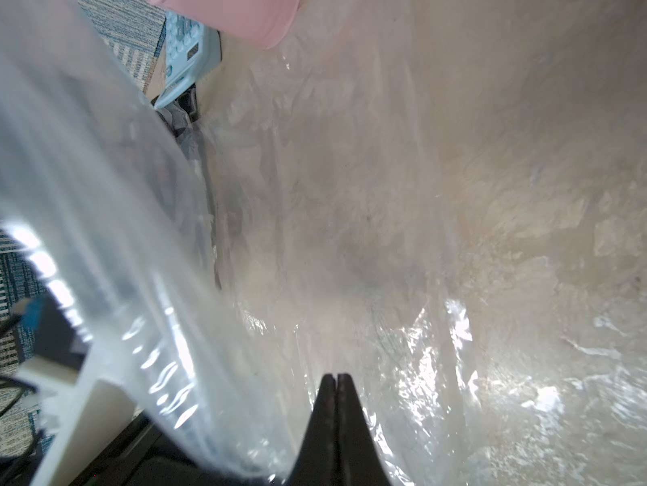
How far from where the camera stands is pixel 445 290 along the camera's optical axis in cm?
18.2

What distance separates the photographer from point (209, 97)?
364 millimetres

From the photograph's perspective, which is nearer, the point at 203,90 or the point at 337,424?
the point at 337,424

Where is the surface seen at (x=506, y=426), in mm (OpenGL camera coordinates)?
(116, -108, -167)

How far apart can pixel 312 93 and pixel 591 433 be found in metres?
0.282

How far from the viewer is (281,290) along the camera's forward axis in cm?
31.3

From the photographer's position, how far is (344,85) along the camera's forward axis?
0.215m

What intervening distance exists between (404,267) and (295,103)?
0.564 ft

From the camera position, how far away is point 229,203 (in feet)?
1.212

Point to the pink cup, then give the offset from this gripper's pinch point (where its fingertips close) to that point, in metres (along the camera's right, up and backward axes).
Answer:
(246,17), offset (-0.068, 0.222, -0.129)

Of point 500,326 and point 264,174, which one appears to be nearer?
point 500,326

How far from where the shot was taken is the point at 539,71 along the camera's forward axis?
0.132 meters

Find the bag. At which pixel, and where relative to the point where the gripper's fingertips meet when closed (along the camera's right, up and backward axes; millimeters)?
(414,210), offset (60, 71, -94)

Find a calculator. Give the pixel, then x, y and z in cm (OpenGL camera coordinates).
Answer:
[186, 45], at (-16.7, 22.5, -33.8)

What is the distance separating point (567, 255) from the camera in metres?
0.135

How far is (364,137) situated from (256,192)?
0.159 metres

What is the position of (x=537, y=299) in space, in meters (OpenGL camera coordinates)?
(0.120, -0.030, -0.147)

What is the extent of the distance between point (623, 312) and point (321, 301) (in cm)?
20.7

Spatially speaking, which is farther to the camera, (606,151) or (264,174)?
(264,174)

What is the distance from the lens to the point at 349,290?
242 mm
